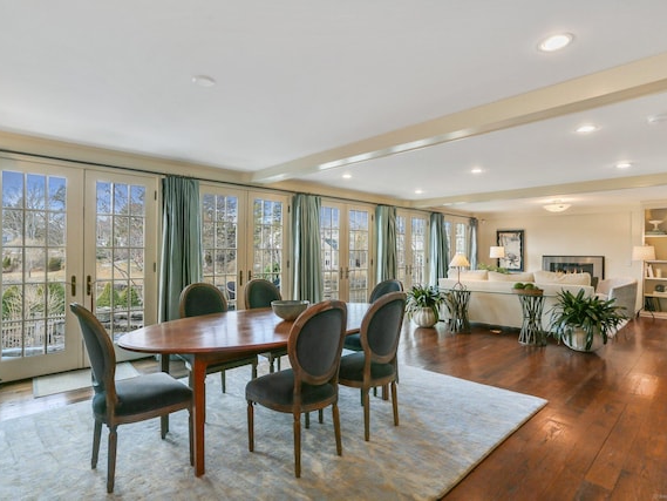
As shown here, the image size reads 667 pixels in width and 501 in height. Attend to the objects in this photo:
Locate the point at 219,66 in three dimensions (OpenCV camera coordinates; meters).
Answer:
(-0.69, -1.12, 2.29)

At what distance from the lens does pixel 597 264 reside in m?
8.59

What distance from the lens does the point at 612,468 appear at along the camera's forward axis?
219 cm

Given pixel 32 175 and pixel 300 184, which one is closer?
pixel 32 175

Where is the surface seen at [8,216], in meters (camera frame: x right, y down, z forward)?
(-3.10, -0.32, 3.62)

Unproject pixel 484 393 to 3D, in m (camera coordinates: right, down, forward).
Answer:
(1.35, 1.27, 3.31)

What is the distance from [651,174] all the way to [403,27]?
4.99 metres

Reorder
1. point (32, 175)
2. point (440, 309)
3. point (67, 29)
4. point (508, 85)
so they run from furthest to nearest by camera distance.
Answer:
point (440, 309) > point (32, 175) > point (508, 85) > point (67, 29)

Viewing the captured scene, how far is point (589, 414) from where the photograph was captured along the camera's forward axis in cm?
289

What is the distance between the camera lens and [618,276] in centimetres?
828

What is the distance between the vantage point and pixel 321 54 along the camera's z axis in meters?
2.14

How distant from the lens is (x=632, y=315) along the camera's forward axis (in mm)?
6943

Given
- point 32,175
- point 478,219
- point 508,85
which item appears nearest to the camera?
point 508,85

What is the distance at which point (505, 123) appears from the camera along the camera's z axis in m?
2.75

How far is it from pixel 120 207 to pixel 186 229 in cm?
74

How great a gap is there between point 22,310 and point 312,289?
11.3 feet

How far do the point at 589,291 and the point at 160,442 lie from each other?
5174 mm

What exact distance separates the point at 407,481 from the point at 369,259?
5.25 meters

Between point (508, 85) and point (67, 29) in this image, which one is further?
point (508, 85)

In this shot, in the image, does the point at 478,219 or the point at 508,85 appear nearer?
the point at 508,85

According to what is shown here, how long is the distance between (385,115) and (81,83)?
7.13ft

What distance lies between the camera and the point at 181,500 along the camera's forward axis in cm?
194

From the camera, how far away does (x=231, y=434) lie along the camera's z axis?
2.63 meters
